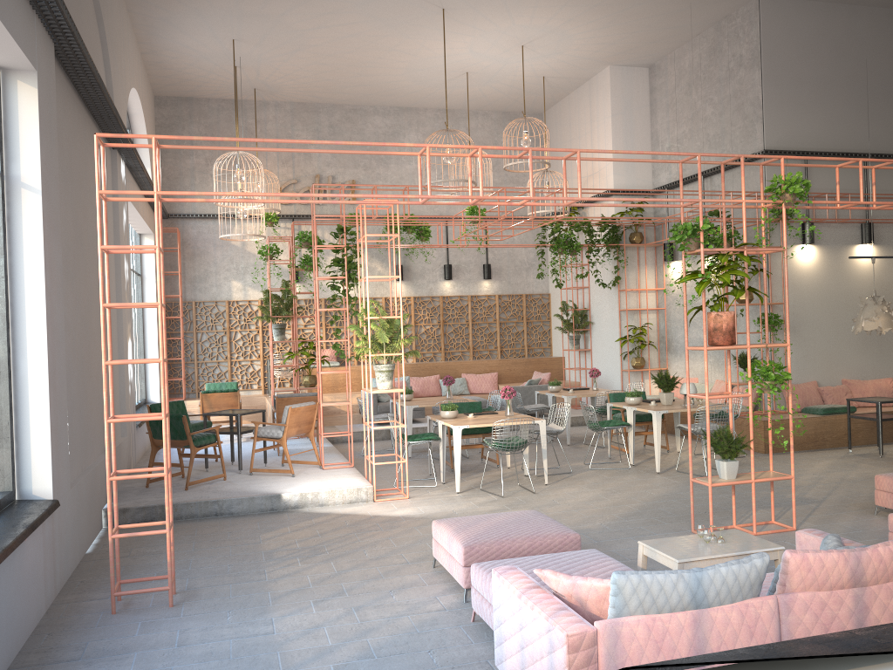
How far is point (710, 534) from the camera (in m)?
5.401
